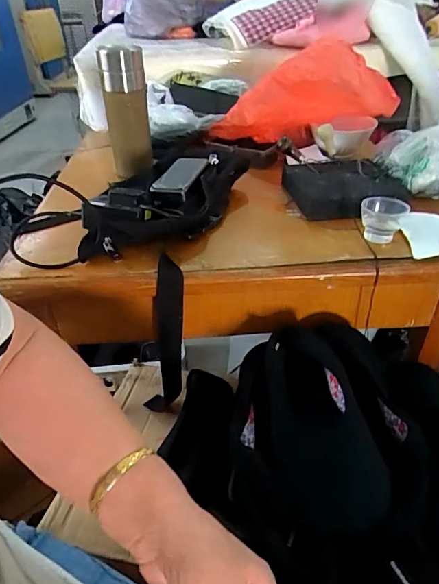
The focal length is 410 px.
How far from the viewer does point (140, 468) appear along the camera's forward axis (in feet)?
0.950

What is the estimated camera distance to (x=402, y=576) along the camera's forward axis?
37.7cm

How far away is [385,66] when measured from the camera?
934 millimetres

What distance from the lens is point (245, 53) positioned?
2.921 ft

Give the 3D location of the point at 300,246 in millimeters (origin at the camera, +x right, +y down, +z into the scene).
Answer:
(103, -58, 527)

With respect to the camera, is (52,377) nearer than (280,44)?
Yes

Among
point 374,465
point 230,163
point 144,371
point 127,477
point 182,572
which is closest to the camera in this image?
point 182,572

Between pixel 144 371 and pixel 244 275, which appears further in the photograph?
pixel 144 371

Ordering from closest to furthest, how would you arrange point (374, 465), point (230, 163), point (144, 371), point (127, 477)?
point (127, 477) → point (374, 465) → point (230, 163) → point (144, 371)

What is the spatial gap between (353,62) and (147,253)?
46.7 centimetres

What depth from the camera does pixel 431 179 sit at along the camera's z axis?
23.82 inches

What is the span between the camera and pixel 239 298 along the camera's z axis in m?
0.507

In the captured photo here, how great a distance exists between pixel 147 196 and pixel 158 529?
1.298 ft

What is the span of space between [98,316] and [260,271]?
21.1cm

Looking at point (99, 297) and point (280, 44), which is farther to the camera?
point (280, 44)

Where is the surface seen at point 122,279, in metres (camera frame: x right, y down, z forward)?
(-0.113, -0.014, 0.482)

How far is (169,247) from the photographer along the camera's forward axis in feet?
1.695

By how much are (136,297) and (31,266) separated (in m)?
0.131

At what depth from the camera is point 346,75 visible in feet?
2.238

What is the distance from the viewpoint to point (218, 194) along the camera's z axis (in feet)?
1.968

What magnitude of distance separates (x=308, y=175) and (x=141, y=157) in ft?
0.969

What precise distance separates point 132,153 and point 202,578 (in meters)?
0.651

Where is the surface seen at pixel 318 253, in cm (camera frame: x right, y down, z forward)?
(12.2, -4.7, 51.0)
